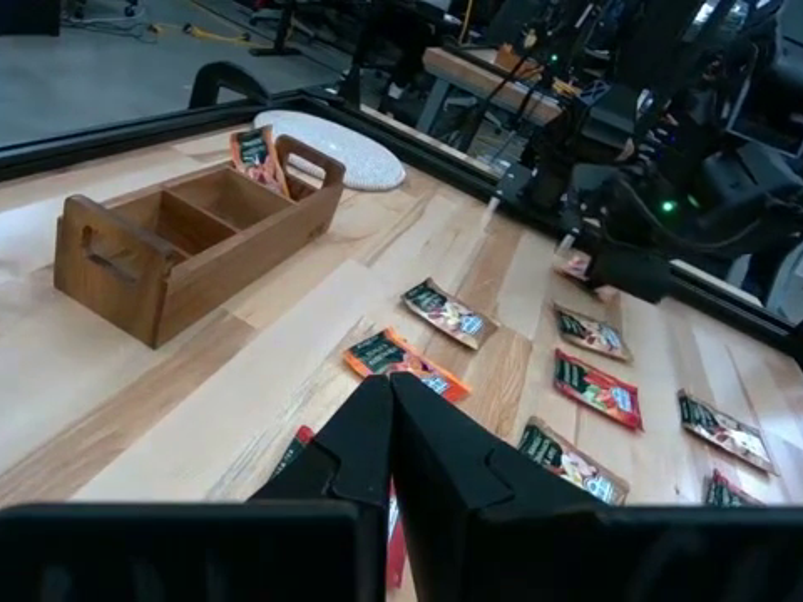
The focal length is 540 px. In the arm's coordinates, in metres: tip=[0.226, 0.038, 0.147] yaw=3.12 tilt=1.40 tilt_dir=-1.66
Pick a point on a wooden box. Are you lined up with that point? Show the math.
Wooden box: pixel (163, 249)
Going straight down, the gripper lands: below the picture
Gap right in the picture ≈ -0.080 m
Gap up in the picture ≈ 0.171 m
Picture right, in the arm's axes = (cos(yaw), sin(yaw)) = (cos(3.12), sin(3.12)) = (-1.000, 0.022)
Picture up, in the arm's axes = (-sin(yaw), cos(yaw)) = (-0.022, -1.000)
Move = gap right × picture right + gap up × picture up = -0.080 × (-1.000, 0.022) + 0.171 × (-0.022, -1.000) = (0.076, -0.173) m
Goal = tip + move = (0.226, 0.038) + (0.076, -0.173) = (0.302, -0.135) m
Distance to move = √(0.076² + (-0.173)²) = 0.189 m
Lined up (within 0.02 m)? 0.189 ≥ 0.02, so no
